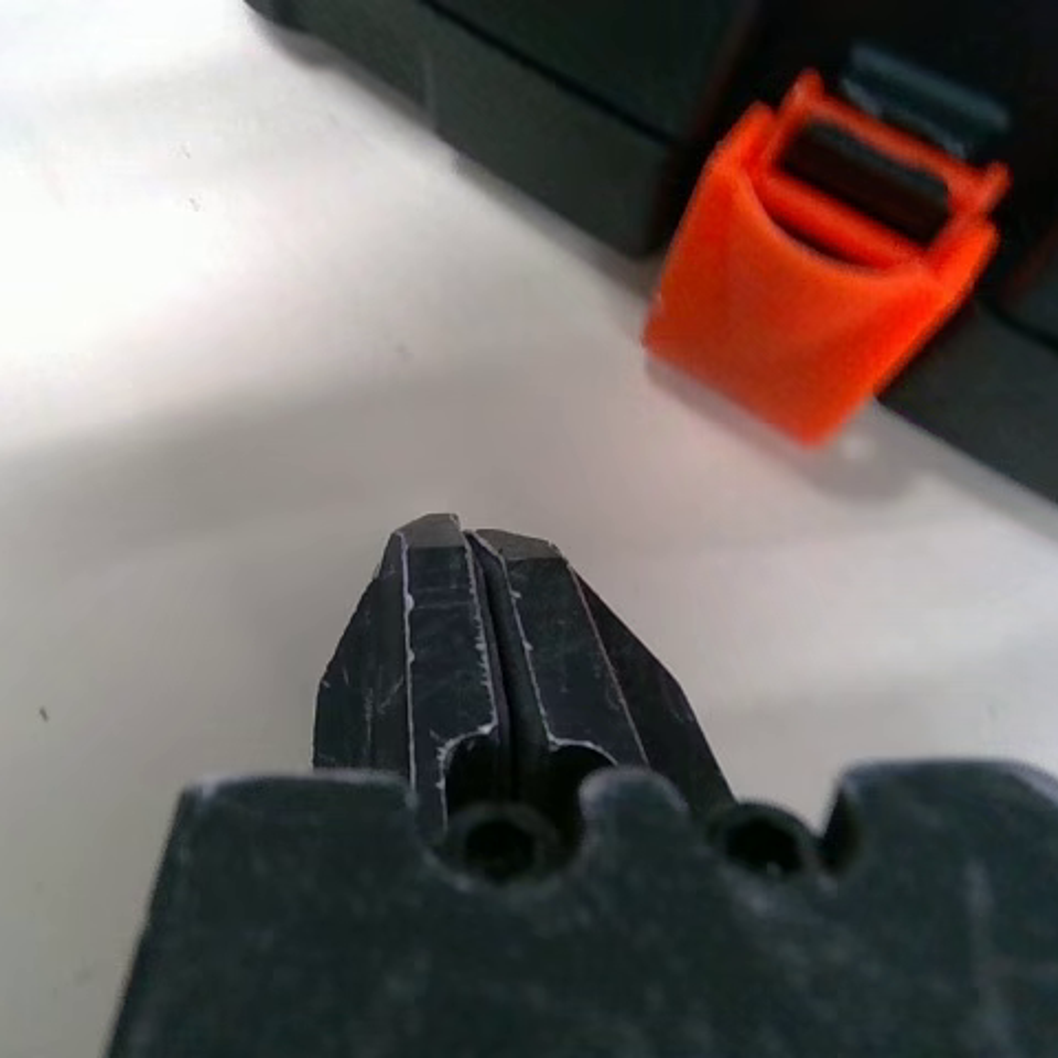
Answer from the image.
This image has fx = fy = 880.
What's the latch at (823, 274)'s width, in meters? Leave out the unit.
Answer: 0.029
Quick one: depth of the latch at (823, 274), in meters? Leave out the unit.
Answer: 0.089
